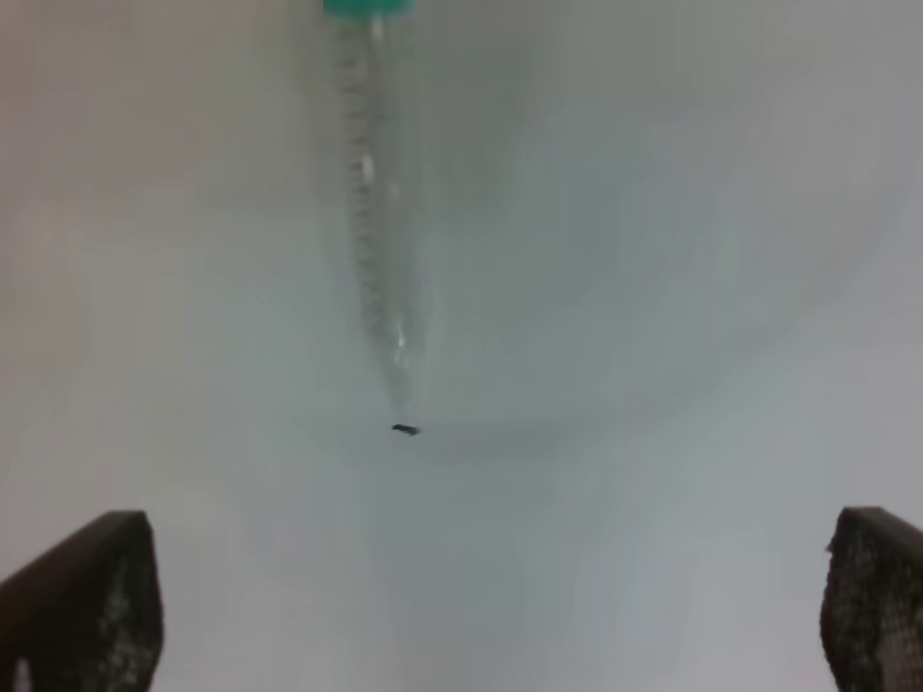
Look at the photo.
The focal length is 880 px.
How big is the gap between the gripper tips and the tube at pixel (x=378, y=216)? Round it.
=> 0.14 m
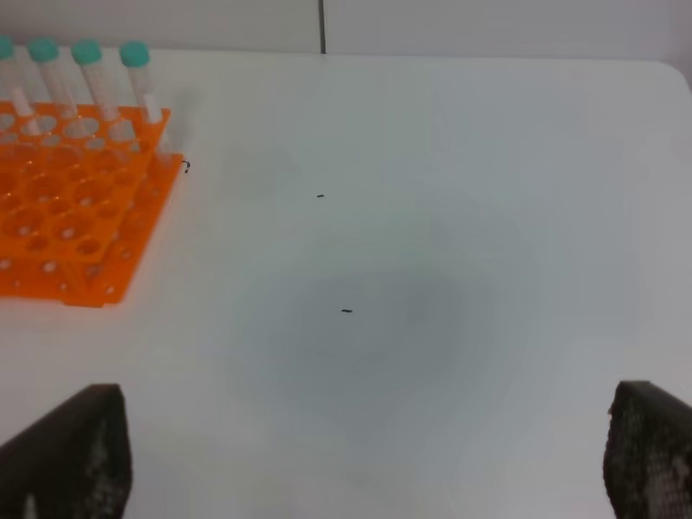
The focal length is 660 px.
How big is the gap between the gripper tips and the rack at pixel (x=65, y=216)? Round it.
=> 0.39 m
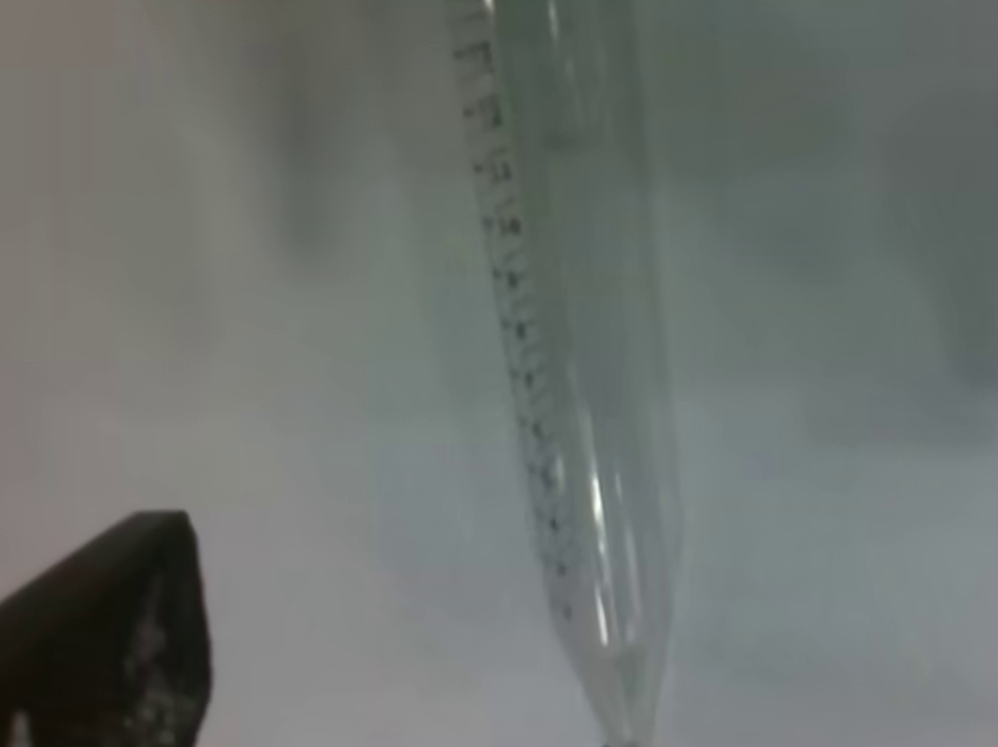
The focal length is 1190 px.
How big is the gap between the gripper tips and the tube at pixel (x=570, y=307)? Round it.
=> 0.04 m
